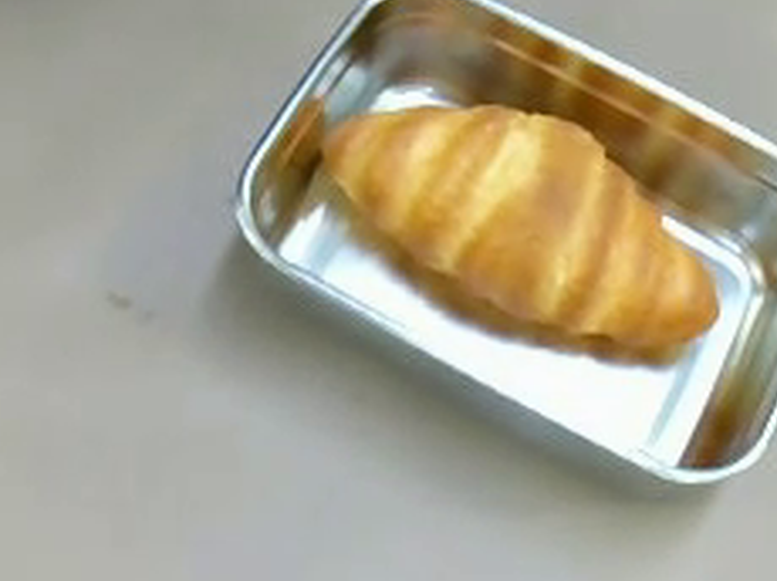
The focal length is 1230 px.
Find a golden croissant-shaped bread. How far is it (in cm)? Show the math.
Location: (498, 200)
Opposite edges: (340, 125), (715, 305)
Apparent span = √((715 − 340)² + (305 − 125)²) = 416 px
True span ≈ 14.5 cm
Distance = focal length × true span ÷ apparent span = 1230 × 14.5 ÷ 416 = 42.9 cm
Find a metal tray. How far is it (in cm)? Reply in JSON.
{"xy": [694, 420], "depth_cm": 42.0}
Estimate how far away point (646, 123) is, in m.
0.414
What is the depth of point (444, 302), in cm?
42.8
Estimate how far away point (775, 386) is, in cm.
38.9
